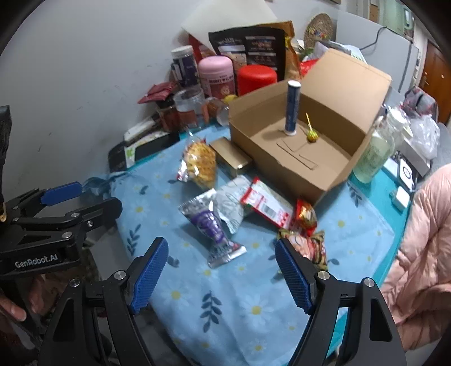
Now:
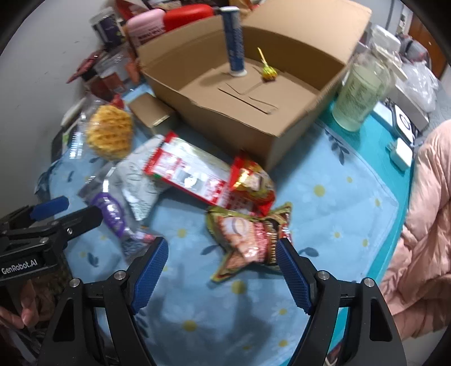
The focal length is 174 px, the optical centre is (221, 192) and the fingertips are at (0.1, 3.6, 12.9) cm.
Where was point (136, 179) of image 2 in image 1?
[232, 205]
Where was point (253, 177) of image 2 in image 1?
[308, 212]
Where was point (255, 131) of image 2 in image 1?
[314, 187]
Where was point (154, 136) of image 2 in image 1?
[237, 175]
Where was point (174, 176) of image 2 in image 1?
[260, 207]
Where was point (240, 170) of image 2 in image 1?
[301, 207]
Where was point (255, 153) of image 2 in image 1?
[308, 198]
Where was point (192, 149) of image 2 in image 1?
[269, 190]
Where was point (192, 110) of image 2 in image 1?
[270, 163]
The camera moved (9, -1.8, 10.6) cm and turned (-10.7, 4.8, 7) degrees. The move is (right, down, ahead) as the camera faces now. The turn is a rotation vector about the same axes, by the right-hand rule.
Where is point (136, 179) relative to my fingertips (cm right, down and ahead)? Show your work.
Match in image 1: (232, 205)
Lens distortion: too large to triangulate
Estimated depth ≈ 18.1 cm
Right of the camera ≈ -9.8 cm
Down from the camera ≈ -1.4 cm
From the fingertips = (right, down, depth) − fingertips = (-9.8, -1.4, 18.1) − (0.1, 3.6, 12.9) = (-9.9, -5.0, 5.2) cm
Is that point where the fingertips would close? no
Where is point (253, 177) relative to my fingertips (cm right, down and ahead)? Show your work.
Match in image 1: (308, 212)
Lens distortion: too large to triangulate
Estimated depth ≈ 16.3 cm
Right of the camera = (x − centre x) × depth ÷ focal length = (253 − 221) × 16.3 ÷ 174 = 3.0 cm
Down from the camera = (y − centre y) × depth ÷ focal length = (177 − 192) × 16.3 ÷ 174 = -1.4 cm
From the fingertips = (right, down, depth) − fingertips = (3.0, -1.4, 16.3) − (0.1, 3.6, 12.9) = (2.9, -5.0, 3.4) cm
Is that point where the fingertips would close? no
